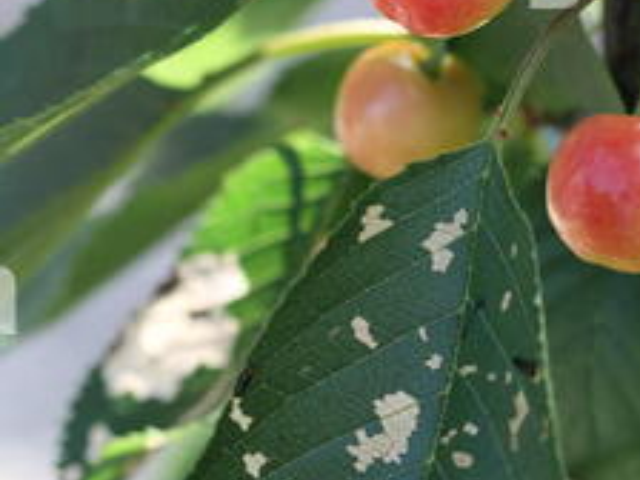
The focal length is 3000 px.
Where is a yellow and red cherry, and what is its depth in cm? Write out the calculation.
Pixel: (407, 107)
Endpoints: (338, 127), (481, 87)
Apparent size = sqrt((481 - 338)^2 + (127 - 87)^2) = 148 px
Real size: about 2.1 cm
Distance from the camera = focal length * real size / apparent size = 3000 * 2.1 / 148 = 42.6 cm
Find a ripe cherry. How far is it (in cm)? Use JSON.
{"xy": [627, 190], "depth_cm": 36.4}
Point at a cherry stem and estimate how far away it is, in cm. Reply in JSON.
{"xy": [561, 21], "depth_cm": 38.8}
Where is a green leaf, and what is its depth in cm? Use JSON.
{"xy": [390, 404], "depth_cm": 36.1}
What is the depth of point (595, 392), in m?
0.43
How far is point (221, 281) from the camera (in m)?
0.47
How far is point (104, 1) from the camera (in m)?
0.43
